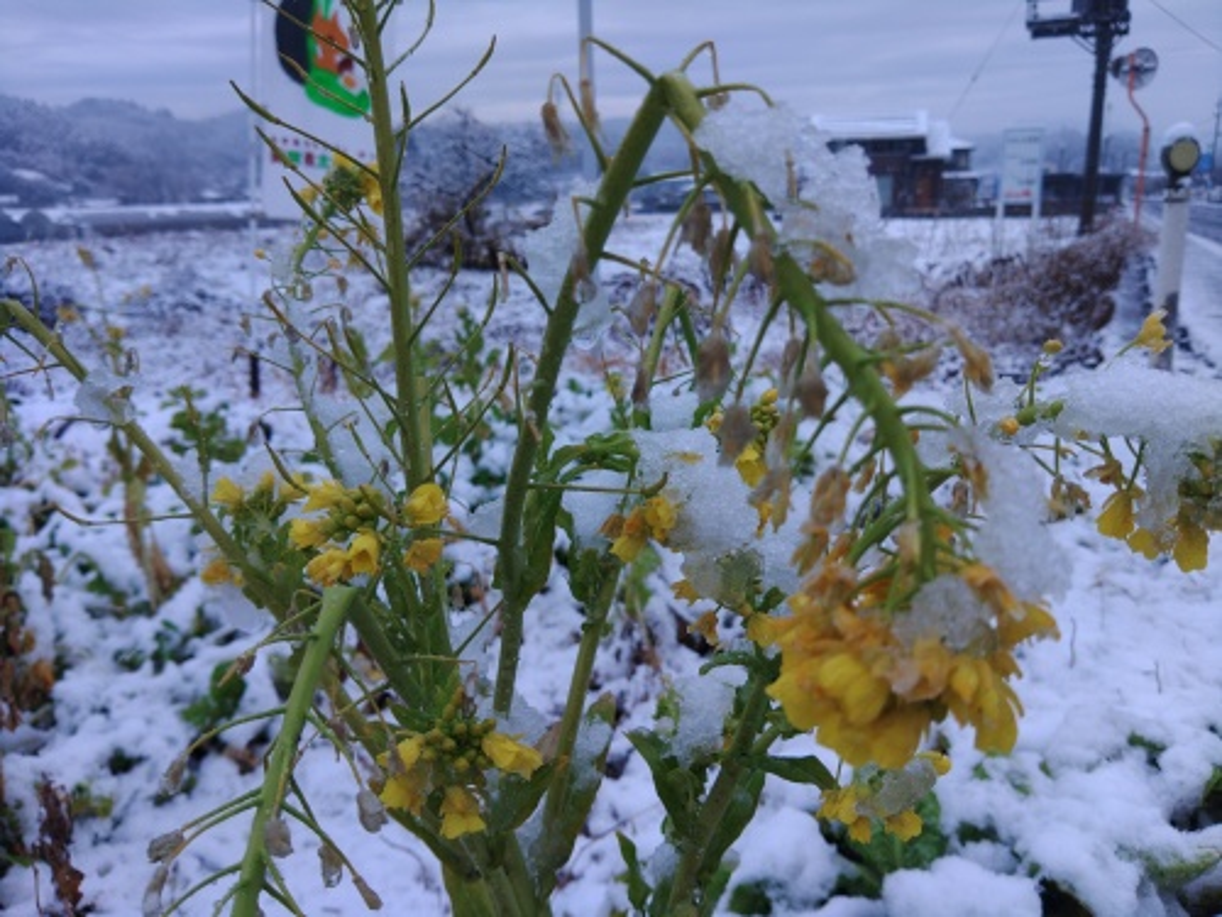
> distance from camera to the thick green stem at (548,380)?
47.4 cm
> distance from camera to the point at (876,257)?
38.4 cm
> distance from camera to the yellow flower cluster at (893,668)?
34.0 cm
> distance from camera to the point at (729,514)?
53.1 cm
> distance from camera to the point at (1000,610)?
34.2 cm
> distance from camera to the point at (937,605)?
34.4 cm
